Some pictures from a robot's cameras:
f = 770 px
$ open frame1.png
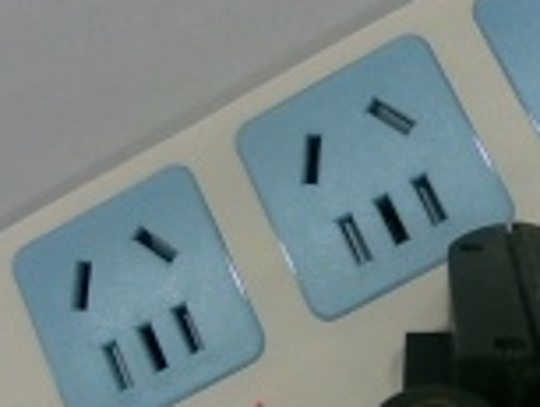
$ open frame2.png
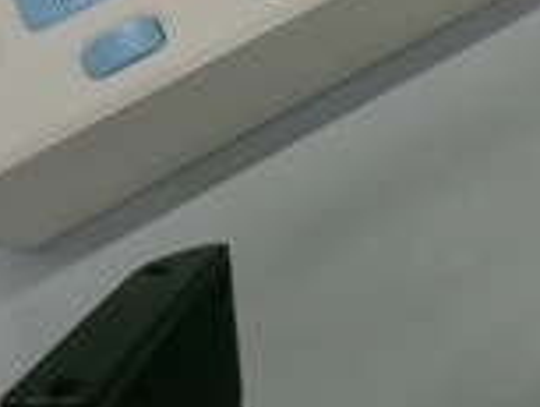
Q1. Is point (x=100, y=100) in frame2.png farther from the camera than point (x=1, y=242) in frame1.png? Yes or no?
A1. Yes.

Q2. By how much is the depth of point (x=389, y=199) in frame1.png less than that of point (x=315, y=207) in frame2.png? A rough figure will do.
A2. 7 cm.

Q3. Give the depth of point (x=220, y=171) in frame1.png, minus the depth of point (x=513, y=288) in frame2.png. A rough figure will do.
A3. -3 cm.

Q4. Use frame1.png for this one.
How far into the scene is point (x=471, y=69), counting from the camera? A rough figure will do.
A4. 11 cm.

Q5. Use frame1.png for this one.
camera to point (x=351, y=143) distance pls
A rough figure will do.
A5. 12 cm.

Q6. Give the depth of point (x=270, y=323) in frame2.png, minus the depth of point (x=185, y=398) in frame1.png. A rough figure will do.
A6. 5 cm.

